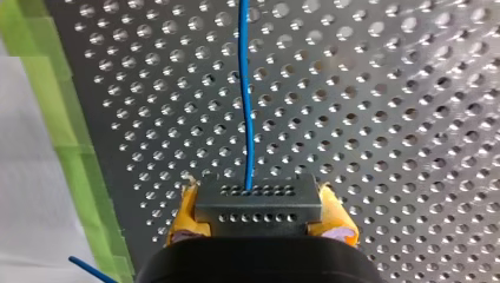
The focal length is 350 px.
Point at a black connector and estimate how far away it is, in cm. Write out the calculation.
Location: (257, 204)
Opposite edges: (195, 207), (320, 204)
Size in pixels = sqrt((320 - 195)**2 + (207 - 204)**2) = 125 px
Physical size ~ 4.0 cm
Distance from the camera = focal length * physical size / size in pixels = 350 * 4.0 / 125 = 11.2 cm
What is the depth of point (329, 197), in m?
0.126
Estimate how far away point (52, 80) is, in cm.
29.2
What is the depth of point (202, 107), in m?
0.279
